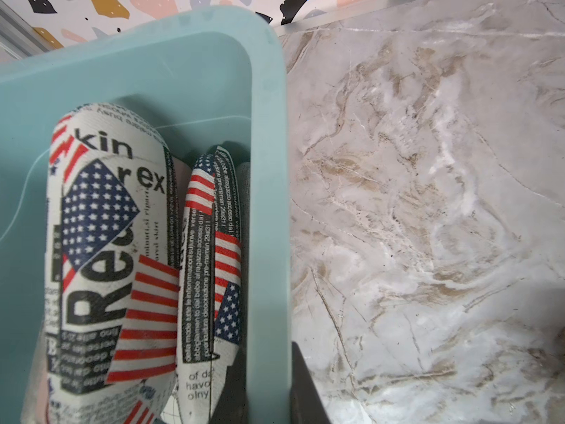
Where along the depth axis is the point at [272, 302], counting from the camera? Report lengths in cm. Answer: 7.1 cm
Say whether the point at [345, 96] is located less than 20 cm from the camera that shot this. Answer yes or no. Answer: no
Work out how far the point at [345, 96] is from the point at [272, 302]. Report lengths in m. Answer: 0.269 m
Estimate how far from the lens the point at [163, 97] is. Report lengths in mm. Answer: 136 mm
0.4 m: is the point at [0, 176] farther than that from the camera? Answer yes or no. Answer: no
